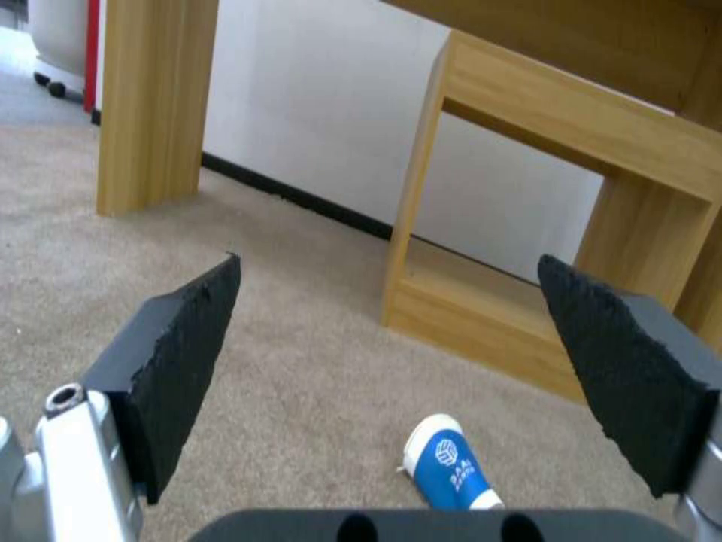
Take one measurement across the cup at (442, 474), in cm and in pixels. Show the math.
Actual size: about 8.6 cm
Edges: (416, 489), (475, 456)
Size in pixels = sqrt((475 - 416)^2 + (489 - 456)^2) = 68 px
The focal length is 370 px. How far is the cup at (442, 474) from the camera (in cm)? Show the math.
Distance from the camera = focal length * actual size / size in pixels = 370 * 8.6 / 68 = 46.8 cm
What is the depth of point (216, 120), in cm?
147.1
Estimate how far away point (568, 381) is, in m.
0.845
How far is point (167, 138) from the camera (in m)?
1.029
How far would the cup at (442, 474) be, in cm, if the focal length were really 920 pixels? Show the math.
Distance from the camera = focal length * actual size / size in pixels = 920 * 8.6 / 68 = 116.4 cm
